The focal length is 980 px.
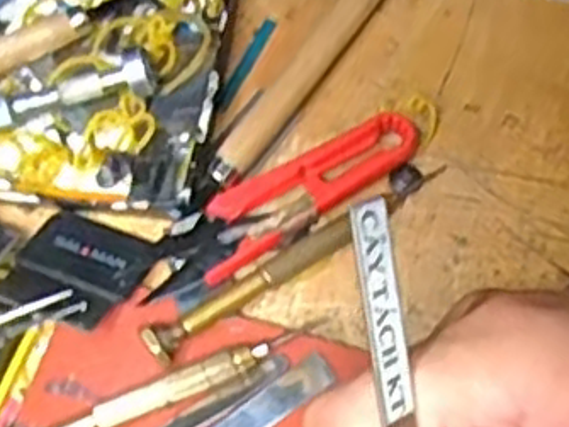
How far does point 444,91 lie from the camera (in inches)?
13.15

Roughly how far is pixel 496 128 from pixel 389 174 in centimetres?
4.0

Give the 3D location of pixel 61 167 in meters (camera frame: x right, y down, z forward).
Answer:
(-0.074, -0.015, 0.329)

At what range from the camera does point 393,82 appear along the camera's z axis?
1.108 ft

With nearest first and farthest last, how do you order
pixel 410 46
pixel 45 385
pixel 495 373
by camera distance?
pixel 495 373
pixel 45 385
pixel 410 46

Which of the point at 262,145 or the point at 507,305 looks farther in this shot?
the point at 262,145

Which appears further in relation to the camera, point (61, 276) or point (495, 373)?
point (61, 276)

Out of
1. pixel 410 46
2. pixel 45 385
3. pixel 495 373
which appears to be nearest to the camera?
pixel 495 373

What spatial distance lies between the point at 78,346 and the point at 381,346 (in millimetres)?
130

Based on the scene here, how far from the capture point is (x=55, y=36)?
1.126 ft

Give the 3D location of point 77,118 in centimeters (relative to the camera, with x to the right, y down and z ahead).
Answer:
(-7.0, -3.2, 33.5)

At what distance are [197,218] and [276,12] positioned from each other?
0.089 m

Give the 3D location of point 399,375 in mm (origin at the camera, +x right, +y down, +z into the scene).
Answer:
(25, 35, 207)

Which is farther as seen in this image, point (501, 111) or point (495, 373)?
point (501, 111)

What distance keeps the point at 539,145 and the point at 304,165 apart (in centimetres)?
7.8

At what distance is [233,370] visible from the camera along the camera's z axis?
0.290 metres

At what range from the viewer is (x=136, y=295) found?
309 millimetres

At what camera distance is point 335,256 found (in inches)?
12.24

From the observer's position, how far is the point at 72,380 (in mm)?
298

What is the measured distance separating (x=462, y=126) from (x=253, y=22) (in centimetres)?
8.4

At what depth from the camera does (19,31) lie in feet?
1.149

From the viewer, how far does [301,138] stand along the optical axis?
332 mm

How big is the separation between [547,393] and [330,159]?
13.3 cm
